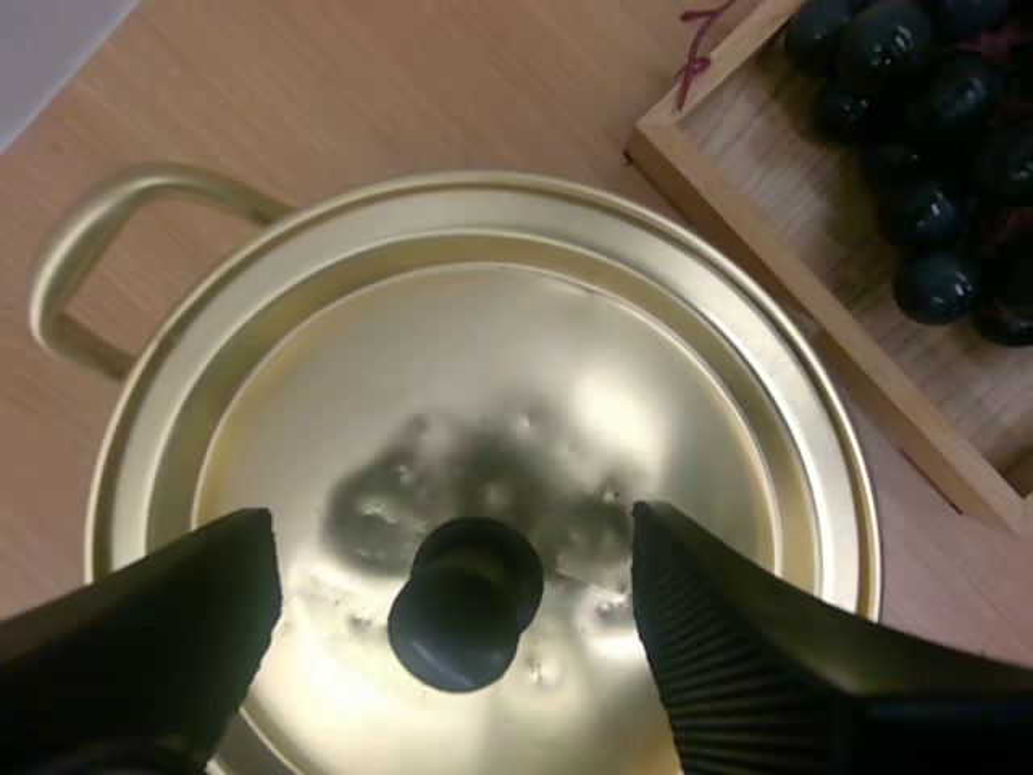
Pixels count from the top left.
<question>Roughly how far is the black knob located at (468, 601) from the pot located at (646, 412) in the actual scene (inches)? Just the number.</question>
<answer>2</answer>
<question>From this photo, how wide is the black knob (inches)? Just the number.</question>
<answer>1</answer>
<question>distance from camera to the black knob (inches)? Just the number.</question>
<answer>4</answer>
